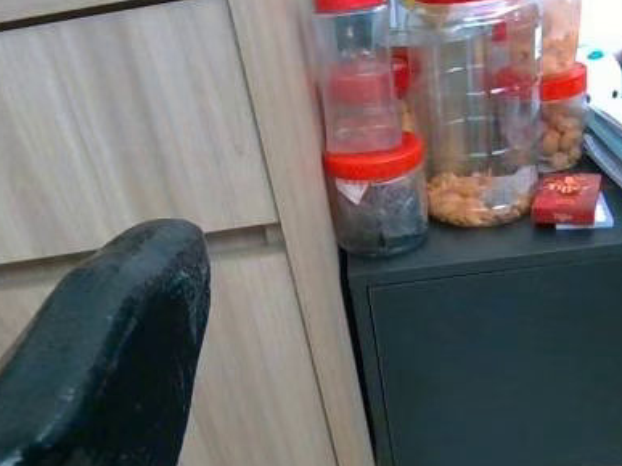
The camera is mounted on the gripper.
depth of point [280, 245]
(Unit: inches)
I'd estimate 18.2 in.
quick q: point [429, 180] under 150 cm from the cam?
yes
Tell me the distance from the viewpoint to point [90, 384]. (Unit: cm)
Estimated at 6.1 cm.
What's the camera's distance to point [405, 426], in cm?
I'd estimate 74.4 cm.
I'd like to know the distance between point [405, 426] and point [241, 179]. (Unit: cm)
Estimated: 43.4 cm.
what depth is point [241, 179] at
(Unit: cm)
Maybe 43.5 cm.
